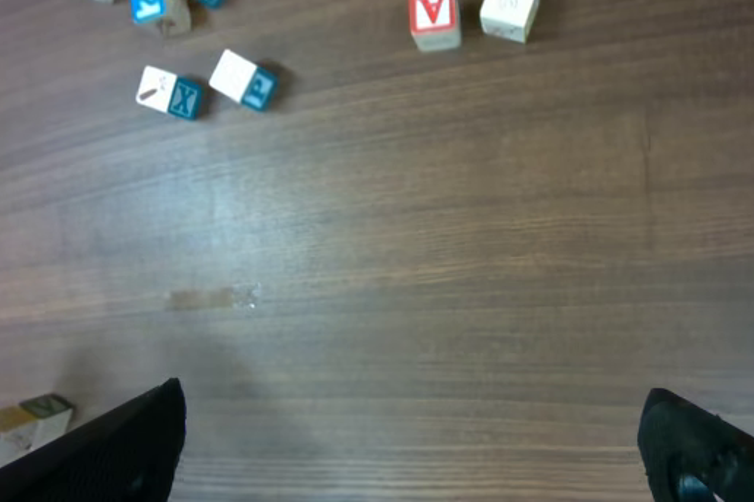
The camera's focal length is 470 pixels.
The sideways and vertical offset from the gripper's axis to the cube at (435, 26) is 1.3 cm to the right and 6.8 cm up.
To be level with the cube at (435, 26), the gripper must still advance 27.0 cm.
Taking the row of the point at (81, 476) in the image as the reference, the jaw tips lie above it.
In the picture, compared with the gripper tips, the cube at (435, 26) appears higher.
